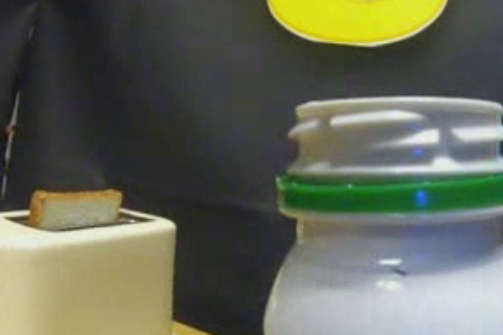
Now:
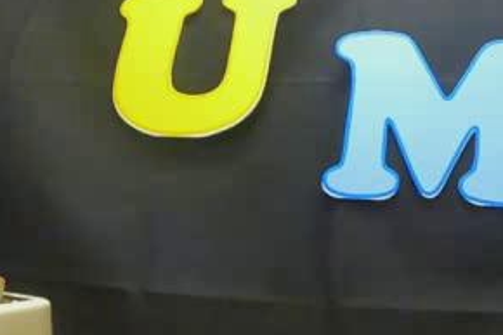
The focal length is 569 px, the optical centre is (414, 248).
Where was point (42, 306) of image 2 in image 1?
[164, 229]
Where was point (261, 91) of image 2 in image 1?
[445, 0]
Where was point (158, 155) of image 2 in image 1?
[319, 63]
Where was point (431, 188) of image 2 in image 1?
out of view
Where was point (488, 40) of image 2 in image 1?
out of view
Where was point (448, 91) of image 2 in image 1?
out of view
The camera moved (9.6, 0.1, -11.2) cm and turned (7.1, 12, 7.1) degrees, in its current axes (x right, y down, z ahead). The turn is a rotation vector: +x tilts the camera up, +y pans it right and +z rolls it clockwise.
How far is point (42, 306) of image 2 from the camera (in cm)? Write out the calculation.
Same point in image 1: (164, 229)
Lens distortion: too large to triangulate
Depth ≈ 57.2 cm
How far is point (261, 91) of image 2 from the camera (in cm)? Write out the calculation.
Same point in image 1: (445, 0)
Lens distortion: too large to triangulate
Depth ≈ 87.3 cm
